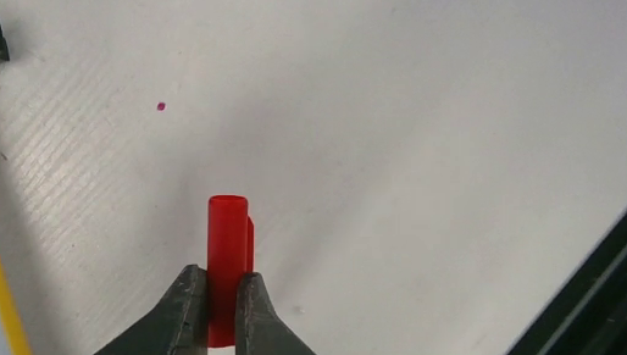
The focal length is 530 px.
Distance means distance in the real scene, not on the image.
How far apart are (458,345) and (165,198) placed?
0.150 metres

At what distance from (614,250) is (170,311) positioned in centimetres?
24.5

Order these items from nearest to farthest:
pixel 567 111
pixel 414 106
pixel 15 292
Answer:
pixel 15 292 → pixel 414 106 → pixel 567 111

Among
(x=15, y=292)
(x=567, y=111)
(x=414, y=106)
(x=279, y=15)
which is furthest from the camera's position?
(x=567, y=111)

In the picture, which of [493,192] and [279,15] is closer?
[279,15]

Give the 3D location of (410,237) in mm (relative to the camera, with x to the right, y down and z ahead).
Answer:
(41, 27, 237)

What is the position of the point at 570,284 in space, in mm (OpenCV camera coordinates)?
(122, 52, 267)

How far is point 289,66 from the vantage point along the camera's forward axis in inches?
8.52

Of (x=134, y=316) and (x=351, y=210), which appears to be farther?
(x=351, y=210)

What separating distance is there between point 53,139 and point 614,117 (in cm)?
25.0

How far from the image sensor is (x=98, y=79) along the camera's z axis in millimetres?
193

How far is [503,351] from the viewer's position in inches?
10.08

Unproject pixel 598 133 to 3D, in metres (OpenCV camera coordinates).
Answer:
(0.131, -0.020, 0.266)

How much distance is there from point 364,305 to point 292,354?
0.151m

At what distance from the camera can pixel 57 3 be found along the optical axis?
18.7 centimetres

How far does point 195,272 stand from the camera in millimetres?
132

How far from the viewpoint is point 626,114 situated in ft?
0.890

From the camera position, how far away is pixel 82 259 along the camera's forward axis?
192 millimetres

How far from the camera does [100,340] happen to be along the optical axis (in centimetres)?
19.5

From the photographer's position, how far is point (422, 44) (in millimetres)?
235

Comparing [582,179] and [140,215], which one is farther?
[582,179]

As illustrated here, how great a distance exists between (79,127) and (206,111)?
0.160 ft

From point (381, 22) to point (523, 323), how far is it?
0.154 m
